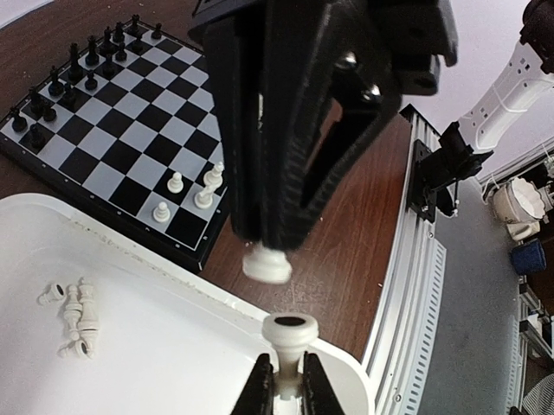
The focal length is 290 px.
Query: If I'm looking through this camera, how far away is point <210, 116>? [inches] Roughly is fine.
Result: Roughly 13 in
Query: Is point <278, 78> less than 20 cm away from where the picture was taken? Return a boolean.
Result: True
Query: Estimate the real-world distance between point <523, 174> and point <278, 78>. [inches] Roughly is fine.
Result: Roughly 34 in
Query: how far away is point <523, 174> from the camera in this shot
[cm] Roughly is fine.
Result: Roughly 63 cm
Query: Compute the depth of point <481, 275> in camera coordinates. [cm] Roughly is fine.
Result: Roughly 51 cm
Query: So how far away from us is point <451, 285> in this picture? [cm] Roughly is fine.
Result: Roughly 44 cm
